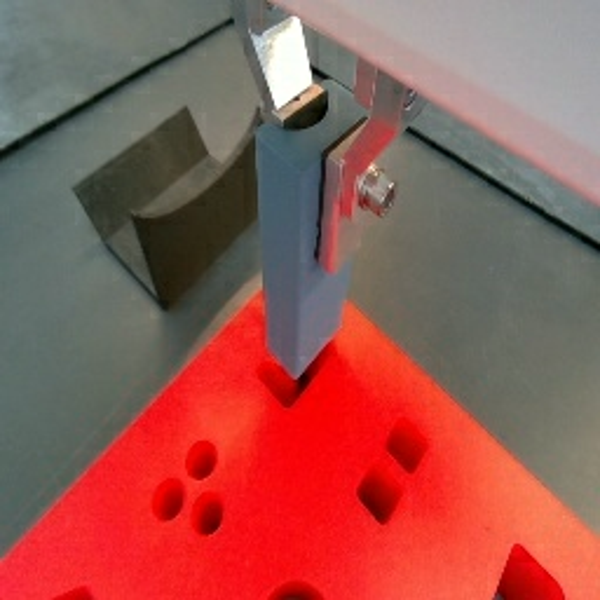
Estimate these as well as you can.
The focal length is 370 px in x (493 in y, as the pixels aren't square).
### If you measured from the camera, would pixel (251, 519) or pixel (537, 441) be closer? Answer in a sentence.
Comparing pixel (251, 519) and pixel (537, 441), the smaller distance from the camera belongs to pixel (251, 519).

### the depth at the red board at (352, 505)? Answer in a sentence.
From the lens, the red board at (352, 505) is about 17.5 centimeters away.

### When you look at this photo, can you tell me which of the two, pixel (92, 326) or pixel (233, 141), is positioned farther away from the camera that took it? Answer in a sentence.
Of pixel (92, 326) and pixel (233, 141), the one sitting further away is pixel (233, 141).

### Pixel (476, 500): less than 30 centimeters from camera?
Yes

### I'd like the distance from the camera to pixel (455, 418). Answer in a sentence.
The z-distance from the camera to pixel (455, 418) is 19.7 centimeters.

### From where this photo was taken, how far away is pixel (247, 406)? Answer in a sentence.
The estimated depth of pixel (247, 406) from the camera is 19.7 centimeters.

